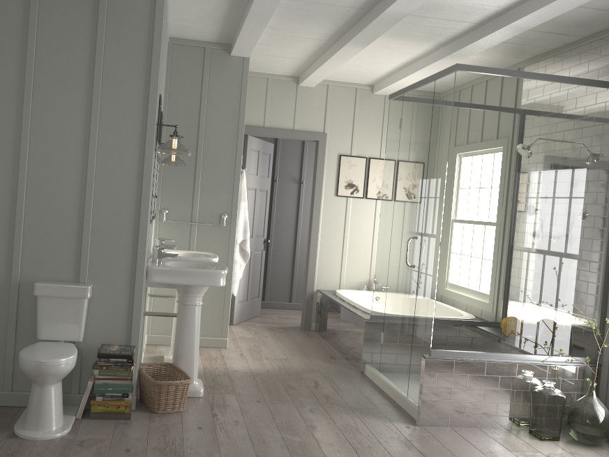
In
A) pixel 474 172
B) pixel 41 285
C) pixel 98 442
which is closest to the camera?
pixel 98 442

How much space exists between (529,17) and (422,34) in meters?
1.00

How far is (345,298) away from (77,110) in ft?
11.3

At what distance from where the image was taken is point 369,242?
702 centimetres

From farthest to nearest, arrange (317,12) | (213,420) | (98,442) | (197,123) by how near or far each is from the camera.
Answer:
(197,123) → (317,12) → (213,420) → (98,442)

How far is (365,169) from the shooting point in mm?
6952

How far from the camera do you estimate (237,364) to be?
5.16m

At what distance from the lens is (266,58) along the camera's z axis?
6026 millimetres

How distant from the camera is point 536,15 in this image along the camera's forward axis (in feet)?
13.2

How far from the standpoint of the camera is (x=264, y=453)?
3.37 m

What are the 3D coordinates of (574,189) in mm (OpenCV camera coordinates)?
(1799, -262, 4286)

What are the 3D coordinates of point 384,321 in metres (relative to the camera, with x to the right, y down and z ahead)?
(0.63, 0.75, 4.99)

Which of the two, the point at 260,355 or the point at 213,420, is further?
the point at 260,355

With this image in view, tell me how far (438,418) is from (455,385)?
24cm

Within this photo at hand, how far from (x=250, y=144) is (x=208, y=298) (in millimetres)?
1963

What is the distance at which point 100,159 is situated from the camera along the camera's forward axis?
3.69 metres

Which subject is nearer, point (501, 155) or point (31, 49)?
point (31, 49)

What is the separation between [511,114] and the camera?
4161 mm

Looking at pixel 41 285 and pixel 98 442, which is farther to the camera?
pixel 41 285

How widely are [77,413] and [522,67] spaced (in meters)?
4.56

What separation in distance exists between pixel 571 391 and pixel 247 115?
408cm

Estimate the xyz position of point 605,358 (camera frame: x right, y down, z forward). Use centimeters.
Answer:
(200, 86, 429)

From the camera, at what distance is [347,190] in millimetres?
6924
